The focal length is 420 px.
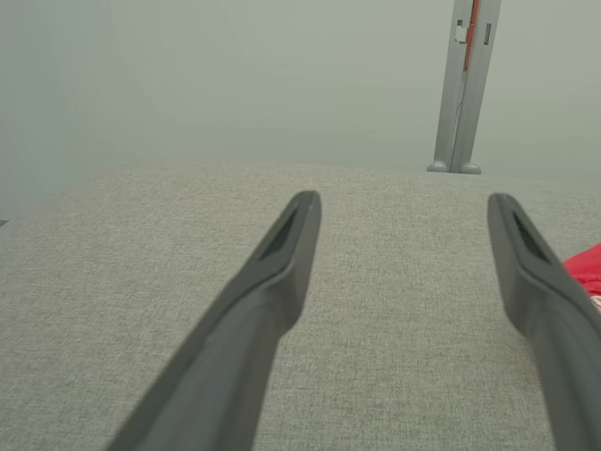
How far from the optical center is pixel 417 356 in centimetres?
24.6

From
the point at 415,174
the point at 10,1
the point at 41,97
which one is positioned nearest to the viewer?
the point at 415,174

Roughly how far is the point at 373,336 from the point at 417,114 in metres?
0.569

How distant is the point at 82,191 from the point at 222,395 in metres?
0.444

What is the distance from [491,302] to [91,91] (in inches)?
30.58

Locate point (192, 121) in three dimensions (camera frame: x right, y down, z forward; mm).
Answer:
(-191, -191, 805)

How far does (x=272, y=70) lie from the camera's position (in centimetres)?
73.1

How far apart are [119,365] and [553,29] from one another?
74.1cm

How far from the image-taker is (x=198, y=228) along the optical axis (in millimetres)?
374

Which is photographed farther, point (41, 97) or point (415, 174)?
point (41, 97)

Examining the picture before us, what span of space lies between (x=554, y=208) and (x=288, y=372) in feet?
0.983

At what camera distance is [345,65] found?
706 millimetres

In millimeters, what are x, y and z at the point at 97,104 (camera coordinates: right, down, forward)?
(-357, -218, 815)

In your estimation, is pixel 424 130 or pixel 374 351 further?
pixel 424 130

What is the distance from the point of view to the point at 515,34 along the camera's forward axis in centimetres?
62.6

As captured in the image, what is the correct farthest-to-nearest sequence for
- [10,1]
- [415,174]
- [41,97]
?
[41,97]
[10,1]
[415,174]

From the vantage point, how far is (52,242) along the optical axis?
1.245ft

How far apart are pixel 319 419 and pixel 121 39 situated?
72.7cm

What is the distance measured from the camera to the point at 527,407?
212mm

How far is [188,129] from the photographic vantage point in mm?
816

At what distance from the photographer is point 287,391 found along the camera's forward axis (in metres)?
0.238

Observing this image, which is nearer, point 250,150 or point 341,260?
point 341,260

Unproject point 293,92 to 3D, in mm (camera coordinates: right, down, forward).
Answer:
(-11, -236, 747)
